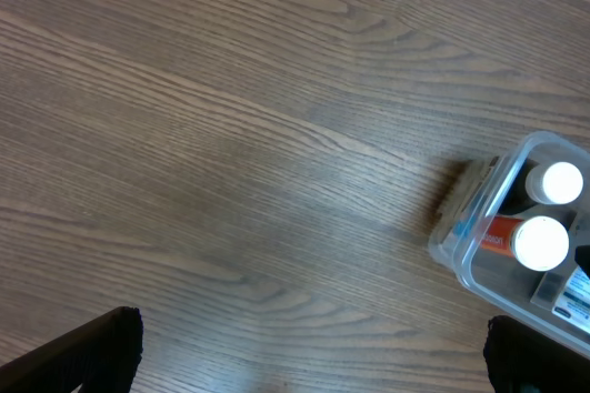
### Suppose the white cap at (539, 240) and a cup placed at the exact middle of the image trade positions. Which way does the white cap at (539, 240) travel, right or left?
left

### If the image were rotated by four quarter turns, would the container at (525, 290) sit on the right or left?
right

